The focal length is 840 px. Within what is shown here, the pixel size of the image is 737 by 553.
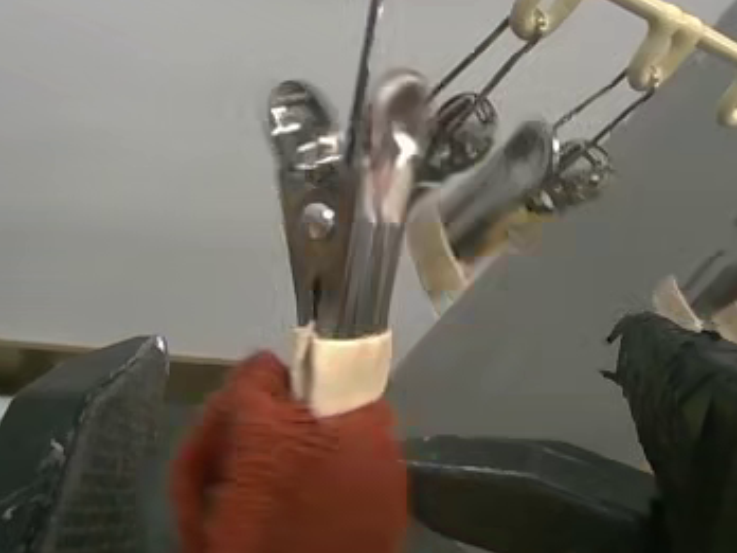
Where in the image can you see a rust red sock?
[282,524]

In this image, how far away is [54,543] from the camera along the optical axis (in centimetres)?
6.4

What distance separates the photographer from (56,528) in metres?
0.064

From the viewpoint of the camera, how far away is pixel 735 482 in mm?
78

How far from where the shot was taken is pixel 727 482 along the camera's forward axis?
0.080 metres

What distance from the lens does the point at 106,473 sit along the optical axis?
77 millimetres

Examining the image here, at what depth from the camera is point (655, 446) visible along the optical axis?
0.321ft

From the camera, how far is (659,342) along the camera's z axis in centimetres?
10.2
